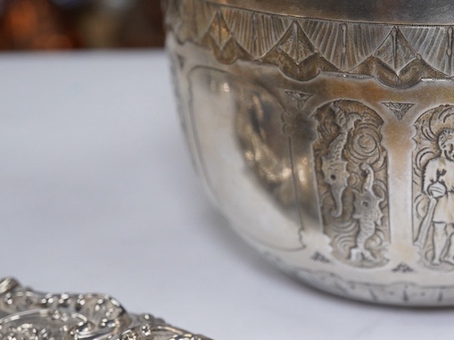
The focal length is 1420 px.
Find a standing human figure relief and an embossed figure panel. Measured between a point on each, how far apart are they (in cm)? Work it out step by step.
Standing human figure relief: pixel (447, 198), depth ~ 46.1 cm
Embossed figure panel: pixel (352, 182), depth ~ 46.4 cm
Difference in the image plane ~ 3.1 cm
Depth difference = 46.4 - 46.1 = 0.3 cm
Distance = sqrt(difference in the image plane**2 + depth difference**2) = sqrt(3.1**2 + 0.3**2) = 3.1 cm
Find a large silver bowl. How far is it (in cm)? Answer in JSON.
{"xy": [425, 87], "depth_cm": 44.6}
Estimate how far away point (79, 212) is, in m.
0.599
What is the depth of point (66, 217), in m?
0.594
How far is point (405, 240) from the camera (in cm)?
47.1
